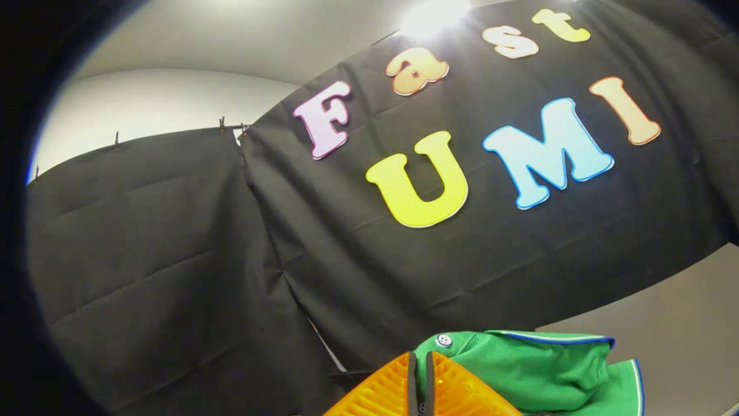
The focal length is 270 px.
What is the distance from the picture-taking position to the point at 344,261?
3.116 ft

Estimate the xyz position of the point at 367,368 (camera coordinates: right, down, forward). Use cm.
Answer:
(-4.2, 69.1, 87.1)

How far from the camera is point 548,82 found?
26.51 inches

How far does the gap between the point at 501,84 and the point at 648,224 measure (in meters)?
0.73

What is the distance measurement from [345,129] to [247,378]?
1.08m

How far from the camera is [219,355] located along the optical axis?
0.66 metres

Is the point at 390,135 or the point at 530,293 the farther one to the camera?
the point at 390,135

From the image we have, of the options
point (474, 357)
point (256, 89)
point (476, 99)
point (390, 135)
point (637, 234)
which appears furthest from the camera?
point (256, 89)

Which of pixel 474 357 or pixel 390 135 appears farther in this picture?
pixel 390 135

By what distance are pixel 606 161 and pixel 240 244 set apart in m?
1.29

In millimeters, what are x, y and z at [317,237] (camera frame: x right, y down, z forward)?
(-194, 117, 983)

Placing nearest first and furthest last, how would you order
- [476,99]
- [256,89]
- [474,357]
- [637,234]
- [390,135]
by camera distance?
[474,357], [637,234], [476,99], [390,135], [256,89]

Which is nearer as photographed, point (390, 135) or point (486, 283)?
point (486, 283)

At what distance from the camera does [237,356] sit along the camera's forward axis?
698 mm

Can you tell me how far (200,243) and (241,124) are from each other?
0.83m

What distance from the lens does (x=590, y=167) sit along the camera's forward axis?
0.62 metres

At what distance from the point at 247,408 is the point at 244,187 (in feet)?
3.18

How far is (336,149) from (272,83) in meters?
2.12

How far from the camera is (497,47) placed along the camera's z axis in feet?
2.51

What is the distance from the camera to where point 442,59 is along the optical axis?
2.884ft

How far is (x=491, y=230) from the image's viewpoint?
790 millimetres

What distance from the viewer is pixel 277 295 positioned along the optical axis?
915 mm

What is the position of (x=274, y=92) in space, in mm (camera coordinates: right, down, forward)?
(-1006, -1336, 2405)
